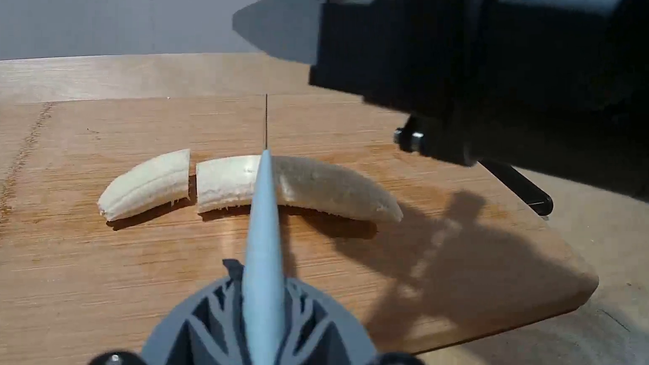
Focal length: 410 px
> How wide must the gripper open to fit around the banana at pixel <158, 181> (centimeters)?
2.5 cm
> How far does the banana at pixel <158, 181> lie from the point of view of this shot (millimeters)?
216 mm
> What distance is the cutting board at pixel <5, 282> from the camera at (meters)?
0.175 m
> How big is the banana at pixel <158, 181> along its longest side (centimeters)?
5.0 cm
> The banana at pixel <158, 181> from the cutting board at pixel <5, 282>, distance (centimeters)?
8.7 cm
